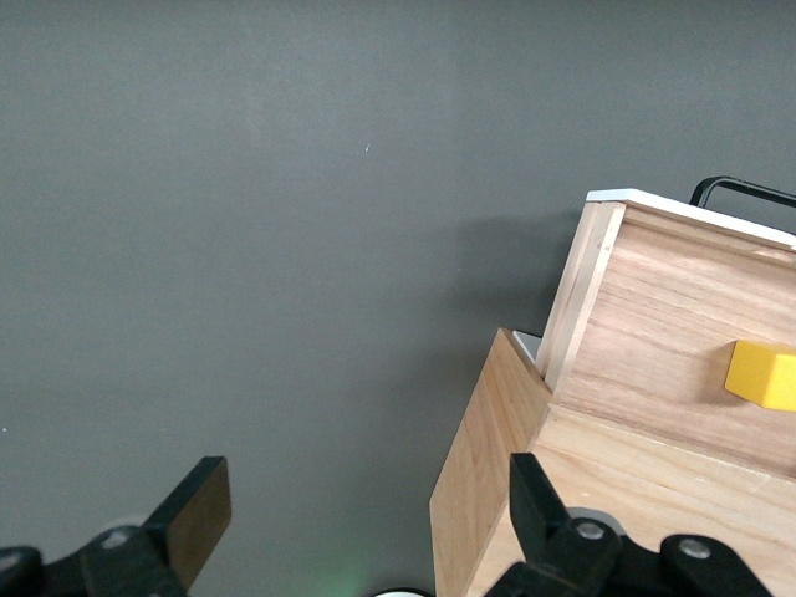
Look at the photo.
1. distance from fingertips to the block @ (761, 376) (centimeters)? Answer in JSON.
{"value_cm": 41.8}
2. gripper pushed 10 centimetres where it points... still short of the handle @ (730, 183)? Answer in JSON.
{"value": true}
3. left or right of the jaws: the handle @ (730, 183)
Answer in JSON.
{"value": "right"}
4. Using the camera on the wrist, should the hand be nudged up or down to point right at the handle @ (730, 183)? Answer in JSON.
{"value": "up"}
